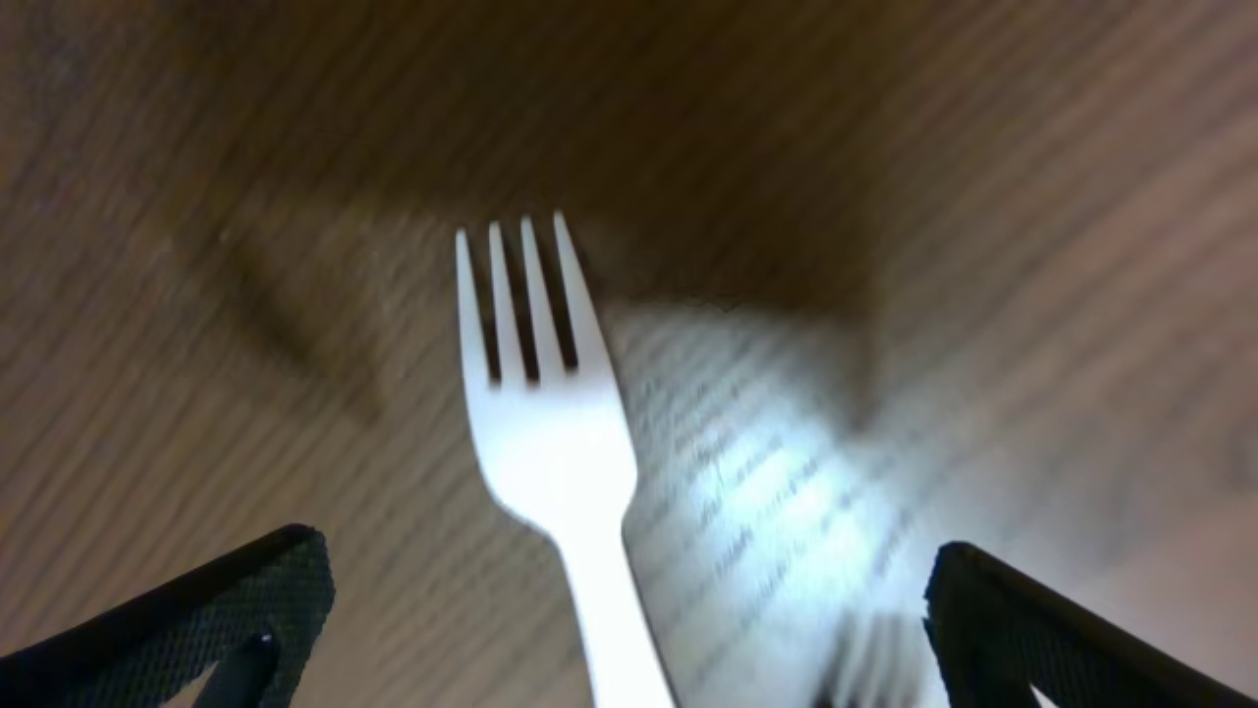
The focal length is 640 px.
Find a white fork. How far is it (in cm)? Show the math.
Location: (553, 443)
Edge pixels: (489, 487), (632, 451)
Size in the image = √((632 - 489)² + (487 - 451)²) = 147 px
Real size ≈ 2.8 cm
Depth = focal length · real size / size in the image = 640 · 2.8 / 147 = 12.2 cm
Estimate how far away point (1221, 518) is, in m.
0.117
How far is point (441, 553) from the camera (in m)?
0.125
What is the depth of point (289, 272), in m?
0.104
